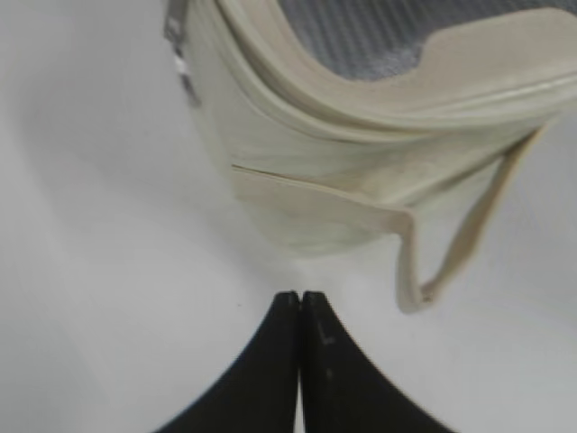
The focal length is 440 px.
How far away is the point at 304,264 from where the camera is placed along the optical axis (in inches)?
10.20

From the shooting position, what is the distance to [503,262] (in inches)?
10.61

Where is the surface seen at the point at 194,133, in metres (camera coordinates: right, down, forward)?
(-0.062, -0.044, 0.290)

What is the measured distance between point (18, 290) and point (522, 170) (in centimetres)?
31.4

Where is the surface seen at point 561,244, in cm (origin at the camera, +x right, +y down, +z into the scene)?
(16.9, 2.7, 27.7)

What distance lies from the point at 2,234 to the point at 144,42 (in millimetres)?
158

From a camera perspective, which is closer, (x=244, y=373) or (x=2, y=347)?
(x=244, y=373)

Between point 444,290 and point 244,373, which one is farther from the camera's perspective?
point 444,290

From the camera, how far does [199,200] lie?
10.65 inches

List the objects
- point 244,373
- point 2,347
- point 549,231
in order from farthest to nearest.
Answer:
1. point 549,231
2. point 2,347
3. point 244,373

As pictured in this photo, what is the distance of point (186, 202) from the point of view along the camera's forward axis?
269mm

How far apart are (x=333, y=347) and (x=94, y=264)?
199 millimetres

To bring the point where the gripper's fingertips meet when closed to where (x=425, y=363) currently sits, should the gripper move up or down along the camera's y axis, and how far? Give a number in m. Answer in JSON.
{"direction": "down", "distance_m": 0.055}

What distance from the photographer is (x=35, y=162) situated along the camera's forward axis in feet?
0.892

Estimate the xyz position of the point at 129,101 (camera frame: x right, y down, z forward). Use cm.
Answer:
(-10.6, -6.7, 29.6)

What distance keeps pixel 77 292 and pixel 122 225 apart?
1.69 inches

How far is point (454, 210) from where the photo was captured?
0.926 feet

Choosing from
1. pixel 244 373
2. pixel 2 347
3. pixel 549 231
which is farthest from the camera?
pixel 549 231

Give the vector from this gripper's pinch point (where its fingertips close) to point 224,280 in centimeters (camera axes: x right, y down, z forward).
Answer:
(-3.9, 1.3, 13.1)

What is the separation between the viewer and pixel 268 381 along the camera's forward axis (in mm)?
76

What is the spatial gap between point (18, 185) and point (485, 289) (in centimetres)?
28.2

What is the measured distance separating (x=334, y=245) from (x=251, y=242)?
4.9 centimetres

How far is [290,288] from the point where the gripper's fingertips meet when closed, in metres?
0.133

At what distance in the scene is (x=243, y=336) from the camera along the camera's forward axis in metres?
0.239

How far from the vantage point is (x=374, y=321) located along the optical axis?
248mm

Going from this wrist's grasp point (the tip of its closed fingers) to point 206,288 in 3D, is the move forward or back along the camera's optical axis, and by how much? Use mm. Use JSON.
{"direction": "forward", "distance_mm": 128}

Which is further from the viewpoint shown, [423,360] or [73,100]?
[73,100]
